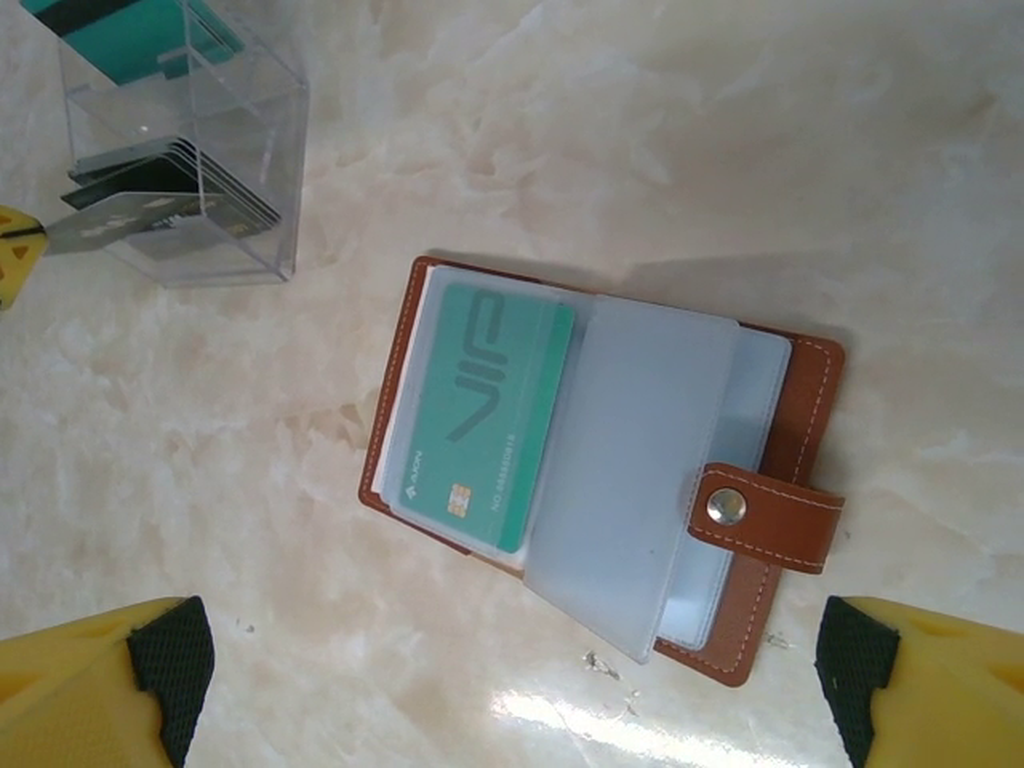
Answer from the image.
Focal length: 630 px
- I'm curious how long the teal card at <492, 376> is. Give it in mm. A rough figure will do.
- 86 mm.
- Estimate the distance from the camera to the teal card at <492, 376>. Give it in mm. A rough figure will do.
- 220 mm.
